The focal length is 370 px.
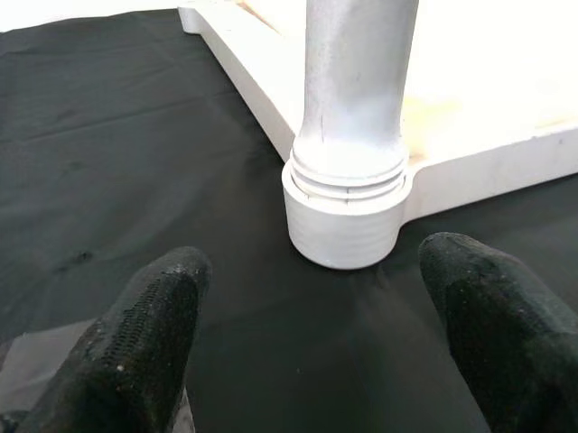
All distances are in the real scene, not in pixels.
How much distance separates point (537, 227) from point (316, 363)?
0.14 m

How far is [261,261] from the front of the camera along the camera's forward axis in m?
0.18

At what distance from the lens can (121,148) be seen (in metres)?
0.27

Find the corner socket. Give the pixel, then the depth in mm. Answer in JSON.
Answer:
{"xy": [343, 221], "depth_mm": 150}

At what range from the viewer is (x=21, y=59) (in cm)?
42.3

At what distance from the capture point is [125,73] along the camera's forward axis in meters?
0.38

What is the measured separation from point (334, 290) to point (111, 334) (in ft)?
0.38

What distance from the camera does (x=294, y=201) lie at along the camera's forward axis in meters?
0.16

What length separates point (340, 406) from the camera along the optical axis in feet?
0.42

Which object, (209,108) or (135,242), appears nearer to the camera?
(135,242)

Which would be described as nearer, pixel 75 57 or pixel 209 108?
pixel 209 108

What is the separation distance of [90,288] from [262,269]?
0.270 feet

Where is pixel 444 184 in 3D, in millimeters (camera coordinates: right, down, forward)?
(74, -15, 178)

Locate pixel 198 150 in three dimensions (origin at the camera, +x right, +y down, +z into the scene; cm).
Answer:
(-6.7, -4.7, 26.2)

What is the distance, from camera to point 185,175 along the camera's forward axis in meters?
0.24

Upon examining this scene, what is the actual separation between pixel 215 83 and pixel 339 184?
0.25 m

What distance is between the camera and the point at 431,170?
0.17m

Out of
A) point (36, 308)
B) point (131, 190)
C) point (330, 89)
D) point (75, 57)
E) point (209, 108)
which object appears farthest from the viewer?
point (75, 57)
